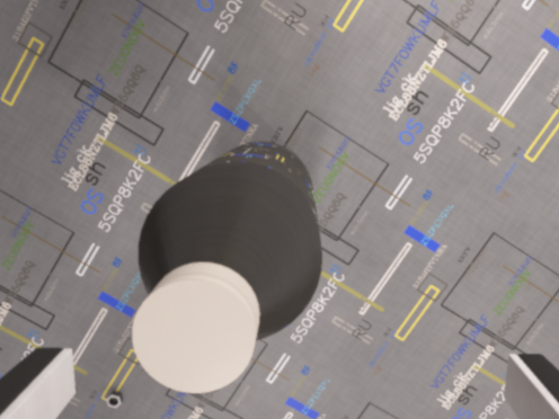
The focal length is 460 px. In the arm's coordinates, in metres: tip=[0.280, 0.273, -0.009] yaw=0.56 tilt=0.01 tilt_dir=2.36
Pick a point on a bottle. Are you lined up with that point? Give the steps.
Bottle: at (240, 235)
Spot straight below the gripper: (295, 298)
Error right in the image ≈ -0.018 m
Error up in the image ≈ 0.026 m
Image right, in the arm's axes = (cos(yaw), sin(yaw)) = (cos(0.56), sin(0.56)) = (0.847, 0.531)
Image up, in the arm's axes = (-sin(yaw), cos(yaw)) = (-0.531, 0.847)
Move = error right × image right + error up × image up = -0.018 × (0.847, 0.531) + 0.026 × (-0.531, 0.847) = (-0.029, 0.012) m
Target = tip + move = (0.280, 0.273) + (-0.029, 0.012) = (0.251, 0.285) m
Length of the move = √((-0.029)² + 0.012²) = 0.031 m
Lined up (within 0.02 m)? 0.031 ≥ 0.02, so no
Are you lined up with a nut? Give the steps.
Nut: at (112, 401)
Spot straight below the gripper: (295, 298)
Error right in the image ≈ -0.131 m
Error up in the image ≈ -0.147 m
Image right, in the arm's axes = (cos(yaw), sin(yaw)) = (cos(0.56), sin(0.56)) = (0.847, 0.531)
Image up, in the arm's axes = (-sin(yaw), cos(yaw)) = (-0.531, 0.847)
Move = error right × image right + error up × image up = -0.131 × (0.847, 0.531) + (-0.147) × (-0.531, 0.847) = (-0.033, -0.194) m
Target = tip + move = (0.280, 0.273) + (-0.033, -0.194) = (0.247, 0.079) m
Length of the move = √((-0.033)² + (-0.194)²) = 0.197 m
Lined up (within 0.02 m)? 0.197 ≥ 0.02, so no
